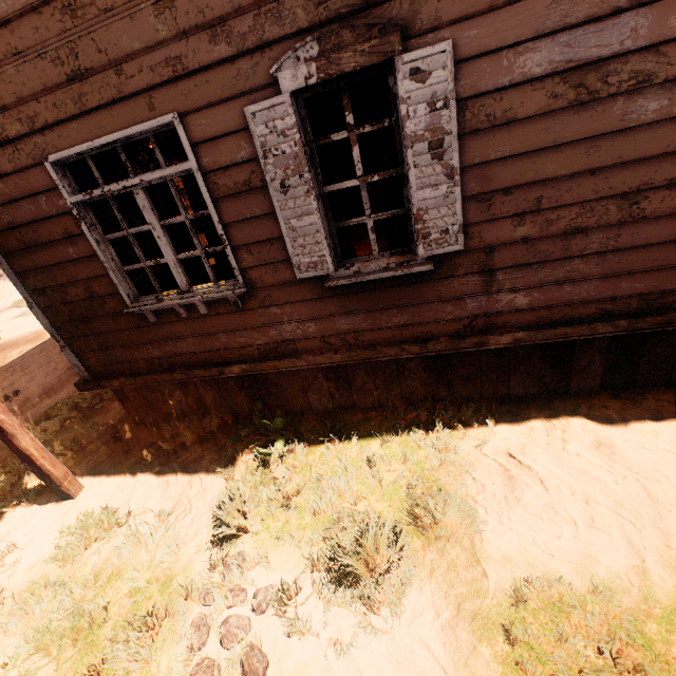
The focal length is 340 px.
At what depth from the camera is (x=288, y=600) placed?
2506mm

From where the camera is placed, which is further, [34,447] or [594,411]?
[34,447]

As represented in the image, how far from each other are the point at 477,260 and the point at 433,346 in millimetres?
887

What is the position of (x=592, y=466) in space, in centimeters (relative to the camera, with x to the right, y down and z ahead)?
(214, 108, 285)

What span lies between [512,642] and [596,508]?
119cm

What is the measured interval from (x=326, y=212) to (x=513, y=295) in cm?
181

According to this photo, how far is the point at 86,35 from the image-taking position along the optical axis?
2.47 meters

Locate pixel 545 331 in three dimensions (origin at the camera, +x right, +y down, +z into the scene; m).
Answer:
(1.85, -0.06, 3.02)

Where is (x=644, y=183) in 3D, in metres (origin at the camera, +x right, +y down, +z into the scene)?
(2.20, -1.11, 2.42)

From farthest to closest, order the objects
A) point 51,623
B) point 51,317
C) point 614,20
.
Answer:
point 51,317 → point 51,623 → point 614,20

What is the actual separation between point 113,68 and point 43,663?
4530 millimetres

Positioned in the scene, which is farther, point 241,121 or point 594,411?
point 594,411

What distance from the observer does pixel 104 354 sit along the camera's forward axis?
417 centimetres

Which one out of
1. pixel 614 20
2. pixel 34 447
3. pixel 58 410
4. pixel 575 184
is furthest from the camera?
pixel 58 410

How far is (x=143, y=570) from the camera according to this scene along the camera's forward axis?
2.98 metres

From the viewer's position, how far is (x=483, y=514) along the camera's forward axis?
8.87 feet

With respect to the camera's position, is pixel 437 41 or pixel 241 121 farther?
pixel 241 121

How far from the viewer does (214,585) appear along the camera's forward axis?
263 cm

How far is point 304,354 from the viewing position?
11.9ft

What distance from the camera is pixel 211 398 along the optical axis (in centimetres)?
445

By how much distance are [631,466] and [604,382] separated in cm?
94

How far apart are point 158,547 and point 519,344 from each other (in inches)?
150

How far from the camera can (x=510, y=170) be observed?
99.0 inches
